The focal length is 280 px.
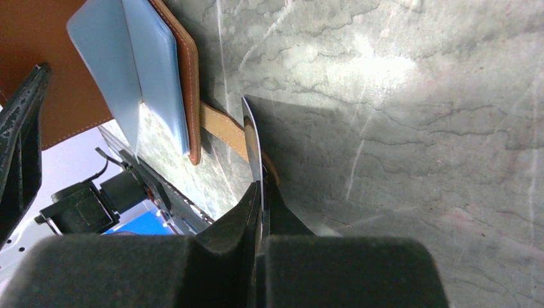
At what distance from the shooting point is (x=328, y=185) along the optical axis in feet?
0.38

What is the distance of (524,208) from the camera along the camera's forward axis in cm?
6.5

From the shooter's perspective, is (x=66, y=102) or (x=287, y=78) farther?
(x=66, y=102)

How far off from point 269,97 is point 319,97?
0.03 metres

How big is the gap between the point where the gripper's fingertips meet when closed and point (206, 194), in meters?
0.13

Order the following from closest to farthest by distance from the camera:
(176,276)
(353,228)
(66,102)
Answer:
(176,276), (353,228), (66,102)

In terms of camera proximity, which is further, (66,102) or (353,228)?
(66,102)

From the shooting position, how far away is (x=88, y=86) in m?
0.17

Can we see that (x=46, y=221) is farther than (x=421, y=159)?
Yes

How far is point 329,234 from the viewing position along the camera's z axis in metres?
0.14

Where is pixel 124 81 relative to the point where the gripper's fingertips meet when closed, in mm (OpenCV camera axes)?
(-81, -59, 8)

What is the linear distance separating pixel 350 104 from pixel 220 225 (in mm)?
56

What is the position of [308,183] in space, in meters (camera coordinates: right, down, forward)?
(0.015, 0.014, 0.128)

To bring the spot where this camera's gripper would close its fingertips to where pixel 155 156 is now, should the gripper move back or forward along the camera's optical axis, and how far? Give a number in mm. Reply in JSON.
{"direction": "forward", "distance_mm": 211}

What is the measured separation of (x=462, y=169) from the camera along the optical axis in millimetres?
72

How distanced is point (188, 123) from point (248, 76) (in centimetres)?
6.2

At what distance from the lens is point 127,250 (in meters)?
0.03

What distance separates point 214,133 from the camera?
16.8 cm

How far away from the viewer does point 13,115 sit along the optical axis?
0.13 m

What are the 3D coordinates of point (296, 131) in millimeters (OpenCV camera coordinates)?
(8, -9, 115)

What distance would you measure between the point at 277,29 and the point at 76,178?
0.78 metres

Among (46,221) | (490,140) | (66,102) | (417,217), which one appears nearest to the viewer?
(490,140)

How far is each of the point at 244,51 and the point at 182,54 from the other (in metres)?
0.03

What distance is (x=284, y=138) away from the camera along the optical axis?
12.4 cm

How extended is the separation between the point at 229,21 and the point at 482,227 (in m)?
0.11

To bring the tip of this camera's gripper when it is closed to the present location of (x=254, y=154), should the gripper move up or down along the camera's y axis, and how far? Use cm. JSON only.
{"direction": "up", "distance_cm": 1.8}

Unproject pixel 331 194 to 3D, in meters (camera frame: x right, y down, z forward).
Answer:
(0.023, 0.018, 0.119)
